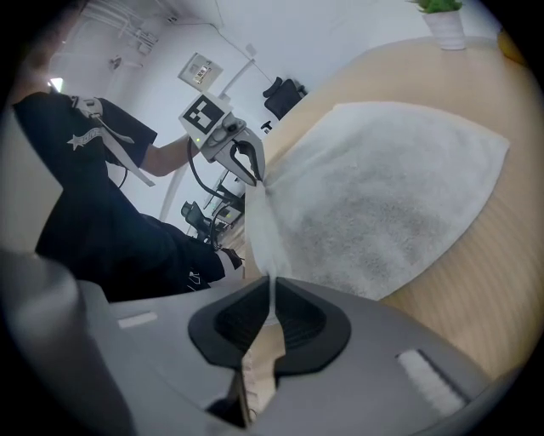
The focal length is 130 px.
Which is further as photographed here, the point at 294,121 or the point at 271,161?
the point at 294,121

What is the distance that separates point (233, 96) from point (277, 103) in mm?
709

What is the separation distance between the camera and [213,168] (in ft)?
6.90

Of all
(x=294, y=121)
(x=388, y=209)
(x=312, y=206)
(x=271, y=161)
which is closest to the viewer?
(x=388, y=209)

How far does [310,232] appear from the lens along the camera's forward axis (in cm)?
14.0

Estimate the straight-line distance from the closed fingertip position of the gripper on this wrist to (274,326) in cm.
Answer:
6.9

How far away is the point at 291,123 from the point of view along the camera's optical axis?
0.41m

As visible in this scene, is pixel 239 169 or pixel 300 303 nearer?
pixel 300 303

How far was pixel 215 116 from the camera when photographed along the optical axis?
0.18m

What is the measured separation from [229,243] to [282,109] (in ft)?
7.61

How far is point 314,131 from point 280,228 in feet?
0.68

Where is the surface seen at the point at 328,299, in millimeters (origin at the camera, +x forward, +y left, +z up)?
(64, -32, -50)

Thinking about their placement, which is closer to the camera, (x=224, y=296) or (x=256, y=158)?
(x=224, y=296)

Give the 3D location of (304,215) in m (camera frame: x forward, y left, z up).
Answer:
(0.153, -0.036, -0.001)

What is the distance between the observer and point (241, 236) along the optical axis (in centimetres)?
202.3

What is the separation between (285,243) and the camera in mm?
154

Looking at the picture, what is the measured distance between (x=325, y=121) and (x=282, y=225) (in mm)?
226

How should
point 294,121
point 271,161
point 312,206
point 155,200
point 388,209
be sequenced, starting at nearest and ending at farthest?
point 388,209 < point 312,206 < point 271,161 < point 294,121 < point 155,200

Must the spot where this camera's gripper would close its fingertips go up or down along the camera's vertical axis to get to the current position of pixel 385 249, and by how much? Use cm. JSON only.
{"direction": "up", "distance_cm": 2.0}

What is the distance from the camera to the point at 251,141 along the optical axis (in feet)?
0.77

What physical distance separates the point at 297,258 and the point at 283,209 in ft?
0.25

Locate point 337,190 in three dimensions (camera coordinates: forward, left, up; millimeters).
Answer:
(139, -72, 27)

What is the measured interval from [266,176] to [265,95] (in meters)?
1.98

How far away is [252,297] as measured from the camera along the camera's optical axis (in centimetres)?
8.0

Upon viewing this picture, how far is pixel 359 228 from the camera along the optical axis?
0.11m

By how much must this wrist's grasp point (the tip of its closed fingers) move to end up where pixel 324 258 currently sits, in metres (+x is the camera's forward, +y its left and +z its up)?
(0.014, -0.057, 0.008)

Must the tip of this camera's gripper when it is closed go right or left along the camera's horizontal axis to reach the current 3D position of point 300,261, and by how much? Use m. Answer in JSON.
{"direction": "right", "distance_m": 0.035}
